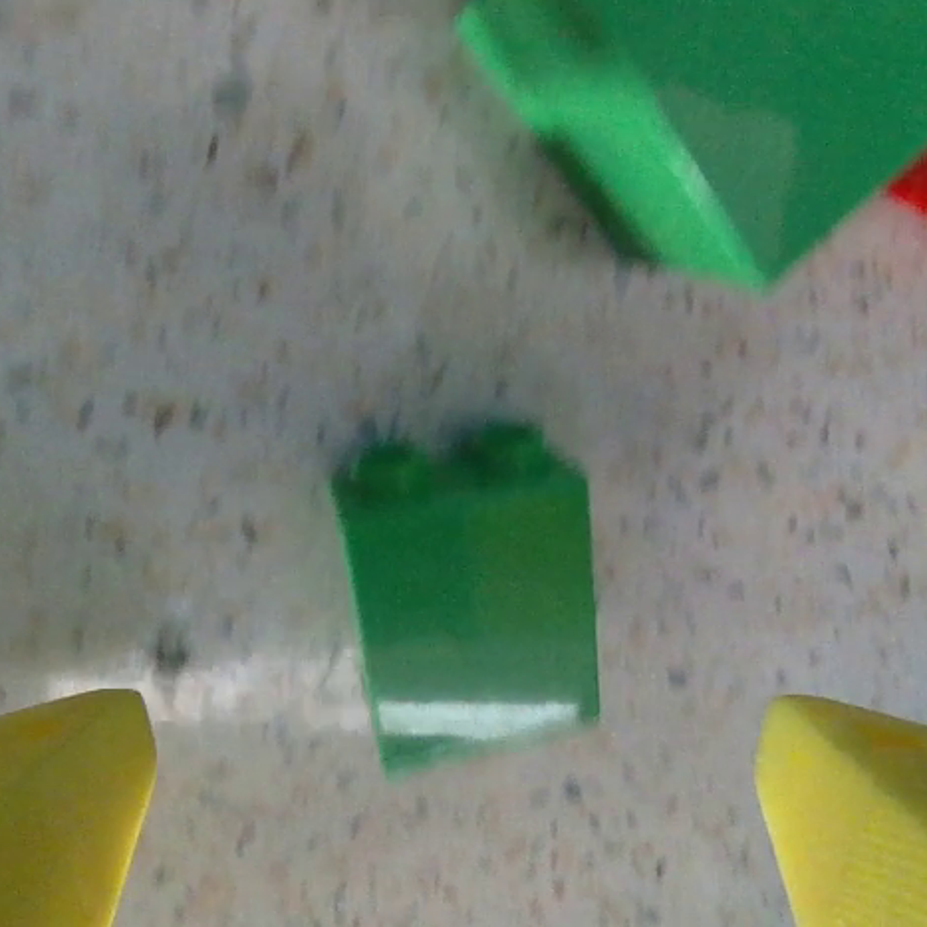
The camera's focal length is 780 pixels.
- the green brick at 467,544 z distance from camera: 10 centimetres
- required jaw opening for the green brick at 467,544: 3 centimetres
